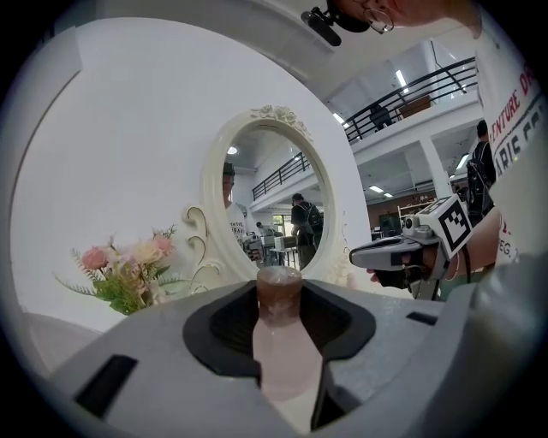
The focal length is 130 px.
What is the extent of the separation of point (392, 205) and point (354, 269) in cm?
607.0

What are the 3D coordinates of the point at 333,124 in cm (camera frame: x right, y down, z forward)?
(47.4, -76.2, 85.5)

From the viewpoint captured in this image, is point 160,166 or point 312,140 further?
point 312,140

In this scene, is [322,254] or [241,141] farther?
[322,254]

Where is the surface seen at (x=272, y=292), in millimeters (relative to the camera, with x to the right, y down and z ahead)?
(-2, 61, 97)

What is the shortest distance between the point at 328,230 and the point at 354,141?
3.622 m

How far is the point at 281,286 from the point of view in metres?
0.097

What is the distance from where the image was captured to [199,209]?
0.851 feet

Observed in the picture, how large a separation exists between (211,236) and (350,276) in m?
0.515

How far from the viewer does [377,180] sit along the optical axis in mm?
3795

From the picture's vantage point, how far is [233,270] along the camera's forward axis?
0.917ft

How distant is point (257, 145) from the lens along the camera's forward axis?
421mm

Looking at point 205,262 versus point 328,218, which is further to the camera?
point 328,218

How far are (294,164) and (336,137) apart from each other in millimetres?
580

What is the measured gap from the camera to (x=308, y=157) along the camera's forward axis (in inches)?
22.28

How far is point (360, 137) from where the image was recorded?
2.474 meters

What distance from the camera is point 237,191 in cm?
35.5
